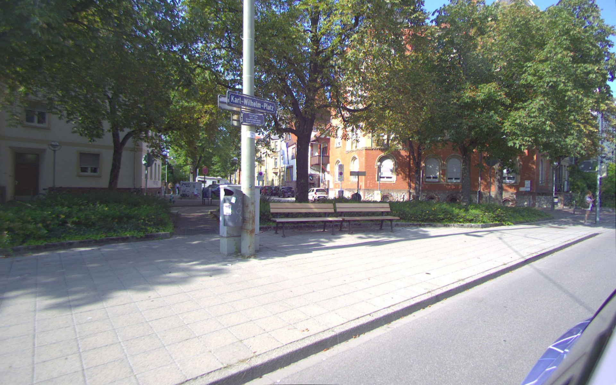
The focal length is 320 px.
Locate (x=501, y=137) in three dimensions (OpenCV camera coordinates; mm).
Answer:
(9539, -2383, 15402)

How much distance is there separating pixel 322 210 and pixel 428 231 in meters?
3.46

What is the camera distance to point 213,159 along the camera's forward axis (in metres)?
62.0

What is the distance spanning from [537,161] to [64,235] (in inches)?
1331

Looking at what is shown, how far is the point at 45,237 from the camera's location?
19.6 feet

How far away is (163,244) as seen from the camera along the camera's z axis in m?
6.73

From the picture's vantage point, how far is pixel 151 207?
864cm

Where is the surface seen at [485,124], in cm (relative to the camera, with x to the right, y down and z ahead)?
(768, -259, 1343)

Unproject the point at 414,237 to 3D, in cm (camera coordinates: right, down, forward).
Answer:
(307, 131, 887)

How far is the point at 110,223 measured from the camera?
6.99m

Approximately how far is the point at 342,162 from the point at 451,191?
1191 cm

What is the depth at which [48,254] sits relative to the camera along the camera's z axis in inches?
218

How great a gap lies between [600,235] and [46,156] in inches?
1184

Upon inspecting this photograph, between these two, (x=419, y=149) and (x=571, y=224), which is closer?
(x=571, y=224)

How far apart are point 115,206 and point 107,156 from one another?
18480 millimetres

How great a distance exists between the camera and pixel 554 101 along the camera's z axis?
13.0m

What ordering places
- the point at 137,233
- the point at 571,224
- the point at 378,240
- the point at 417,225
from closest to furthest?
the point at 137,233, the point at 378,240, the point at 417,225, the point at 571,224

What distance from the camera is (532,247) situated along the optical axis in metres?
8.16

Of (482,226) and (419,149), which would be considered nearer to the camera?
(482,226)

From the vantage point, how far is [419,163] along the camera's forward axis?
27.9 meters

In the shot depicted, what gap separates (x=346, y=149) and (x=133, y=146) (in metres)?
20.8

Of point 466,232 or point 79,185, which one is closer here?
point 466,232

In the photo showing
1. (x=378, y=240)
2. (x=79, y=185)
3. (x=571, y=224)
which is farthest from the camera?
(x=79, y=185)
